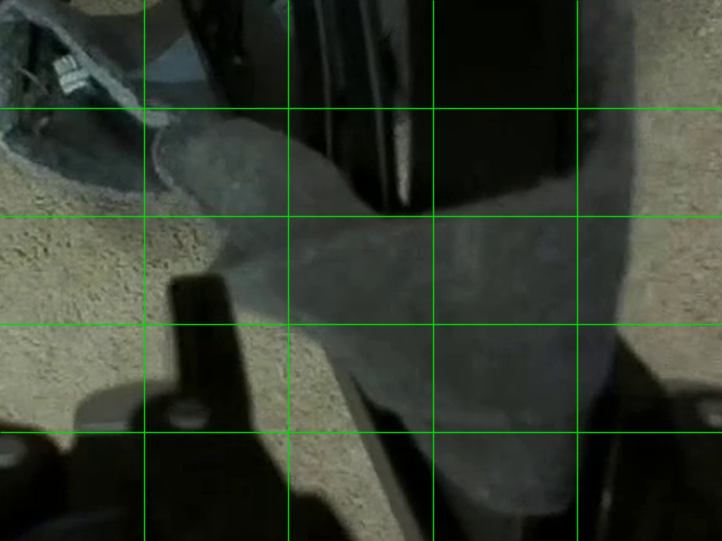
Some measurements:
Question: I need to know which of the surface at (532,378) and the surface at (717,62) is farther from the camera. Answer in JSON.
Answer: {"result": "surface at (717,62)"}

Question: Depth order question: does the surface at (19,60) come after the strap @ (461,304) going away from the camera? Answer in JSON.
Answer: {"result": true}

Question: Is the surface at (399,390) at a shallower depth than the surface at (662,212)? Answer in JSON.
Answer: {"result": true}

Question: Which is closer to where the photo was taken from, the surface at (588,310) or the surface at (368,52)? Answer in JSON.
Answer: {"result": "surface at (588,310)"}

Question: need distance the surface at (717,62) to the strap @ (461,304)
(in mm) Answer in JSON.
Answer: {"result_mm": 997}

